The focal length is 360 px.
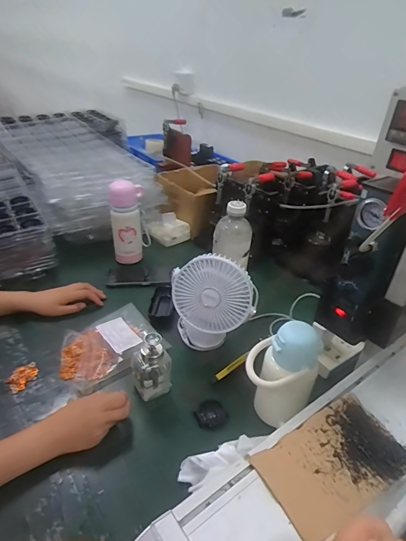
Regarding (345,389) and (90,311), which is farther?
(90,311)

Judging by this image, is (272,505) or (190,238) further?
(190,238)

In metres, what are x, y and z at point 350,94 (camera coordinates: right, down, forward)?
(0.719, -0.858, 1.737)

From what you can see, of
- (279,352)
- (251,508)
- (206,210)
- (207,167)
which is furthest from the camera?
(207,167)

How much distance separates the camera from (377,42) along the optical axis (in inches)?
61.00

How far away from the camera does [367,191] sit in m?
0.484

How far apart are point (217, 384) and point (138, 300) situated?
282 mm

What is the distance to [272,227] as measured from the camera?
1.064 metres

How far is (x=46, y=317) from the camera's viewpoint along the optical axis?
75.9cm

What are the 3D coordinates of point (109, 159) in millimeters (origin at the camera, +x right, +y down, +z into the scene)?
(-281, -332, 1071)

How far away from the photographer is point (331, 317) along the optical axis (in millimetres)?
583

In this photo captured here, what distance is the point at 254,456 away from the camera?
15.40 inches

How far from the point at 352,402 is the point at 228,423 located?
0.223 meters

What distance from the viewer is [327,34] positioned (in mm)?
1504

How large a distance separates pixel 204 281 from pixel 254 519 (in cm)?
38.6

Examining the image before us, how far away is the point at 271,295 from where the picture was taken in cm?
98.6

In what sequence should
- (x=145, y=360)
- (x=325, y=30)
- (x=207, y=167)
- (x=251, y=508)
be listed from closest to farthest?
(x=251, y=508) < (x=145, y=360) < (x=207, y=167) < (x=325, y=30)

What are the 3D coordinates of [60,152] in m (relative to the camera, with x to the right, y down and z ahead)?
(-0.459, -0.382, 1.153)

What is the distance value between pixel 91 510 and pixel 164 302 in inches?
17.47

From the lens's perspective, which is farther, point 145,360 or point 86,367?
point 86,367

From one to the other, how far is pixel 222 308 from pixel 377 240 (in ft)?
0.932

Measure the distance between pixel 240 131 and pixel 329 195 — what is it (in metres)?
0.802

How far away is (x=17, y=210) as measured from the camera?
901mm
